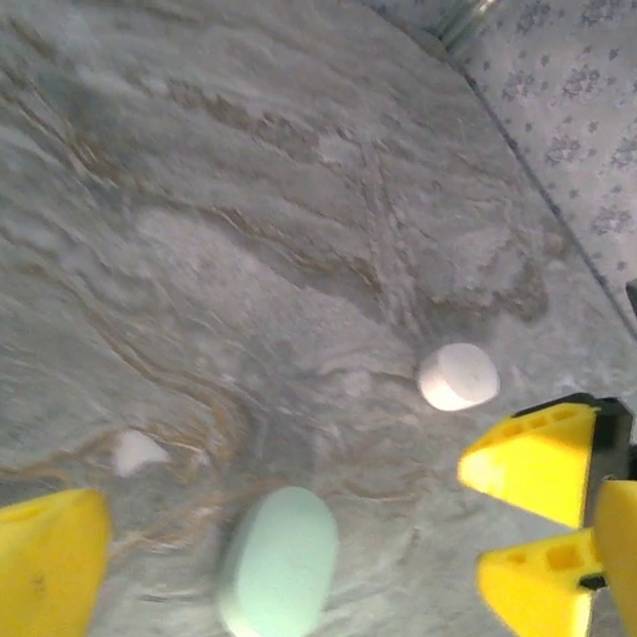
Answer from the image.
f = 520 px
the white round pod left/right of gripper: Right.
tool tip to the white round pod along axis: 0.210 m.
